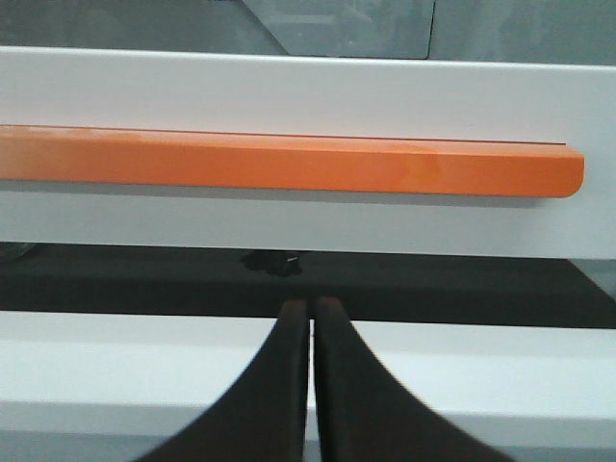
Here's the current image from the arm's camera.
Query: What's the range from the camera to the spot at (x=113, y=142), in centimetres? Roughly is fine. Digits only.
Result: 22
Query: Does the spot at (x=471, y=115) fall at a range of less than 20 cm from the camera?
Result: nope
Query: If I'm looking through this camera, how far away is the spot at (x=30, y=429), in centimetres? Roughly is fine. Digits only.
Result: 23
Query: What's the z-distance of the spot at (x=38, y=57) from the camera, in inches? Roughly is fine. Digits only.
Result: 9
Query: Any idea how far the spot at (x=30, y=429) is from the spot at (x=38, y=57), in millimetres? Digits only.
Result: 177
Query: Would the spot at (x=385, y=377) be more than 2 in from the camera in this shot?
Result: yep
